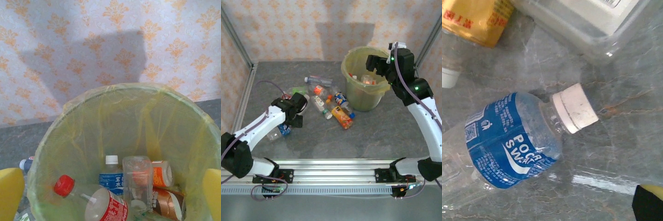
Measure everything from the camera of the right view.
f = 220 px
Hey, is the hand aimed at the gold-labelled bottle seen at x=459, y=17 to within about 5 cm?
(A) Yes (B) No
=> B
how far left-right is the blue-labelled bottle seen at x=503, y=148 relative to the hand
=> left 1.8 cm
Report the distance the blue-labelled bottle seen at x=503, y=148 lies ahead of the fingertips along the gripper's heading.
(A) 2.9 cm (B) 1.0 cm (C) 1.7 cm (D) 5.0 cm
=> D
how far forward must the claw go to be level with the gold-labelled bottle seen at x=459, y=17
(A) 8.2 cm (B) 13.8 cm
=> A
